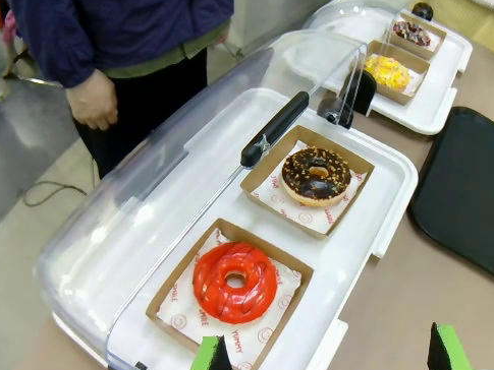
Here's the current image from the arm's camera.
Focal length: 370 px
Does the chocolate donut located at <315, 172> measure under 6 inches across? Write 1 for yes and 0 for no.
1
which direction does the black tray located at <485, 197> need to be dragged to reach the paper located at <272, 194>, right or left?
left
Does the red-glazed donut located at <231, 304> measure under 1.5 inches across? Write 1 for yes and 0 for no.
0
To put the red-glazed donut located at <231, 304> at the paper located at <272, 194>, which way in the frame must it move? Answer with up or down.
up
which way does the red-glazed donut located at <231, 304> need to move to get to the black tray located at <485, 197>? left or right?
right
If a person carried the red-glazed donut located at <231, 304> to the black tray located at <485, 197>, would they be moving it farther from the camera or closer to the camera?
farther
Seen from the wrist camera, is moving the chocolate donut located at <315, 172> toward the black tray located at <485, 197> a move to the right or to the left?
right
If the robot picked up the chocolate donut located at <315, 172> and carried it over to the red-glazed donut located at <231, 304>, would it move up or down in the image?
down
